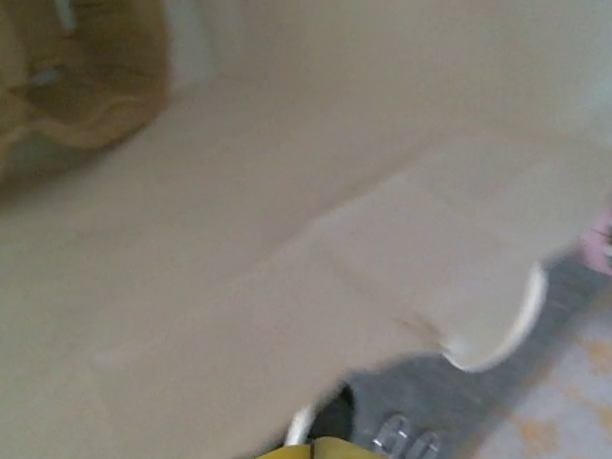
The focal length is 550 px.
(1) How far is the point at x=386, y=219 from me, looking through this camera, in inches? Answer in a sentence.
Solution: The depth of the point at x=386, y=219 is 6.1 in.
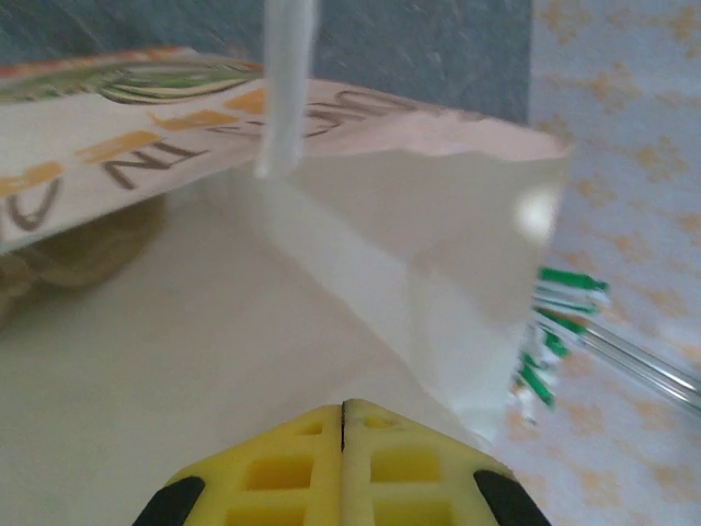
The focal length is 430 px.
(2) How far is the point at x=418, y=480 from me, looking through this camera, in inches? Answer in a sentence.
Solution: The depth of the point at x=418, y=480 is 2.8 in.
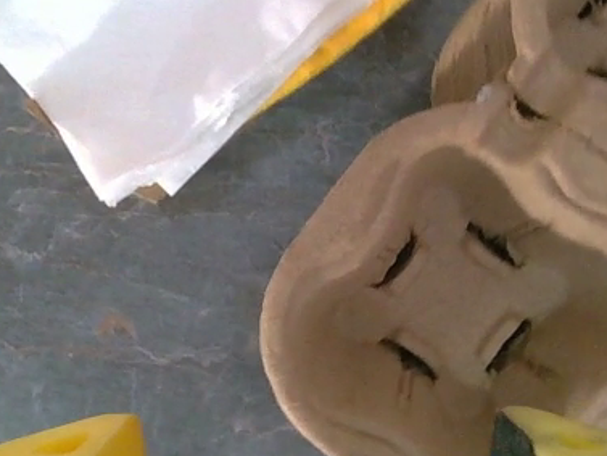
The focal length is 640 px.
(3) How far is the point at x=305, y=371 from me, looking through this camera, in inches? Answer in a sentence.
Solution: The depth of the point at x=305, y=371 is 6.8 in.
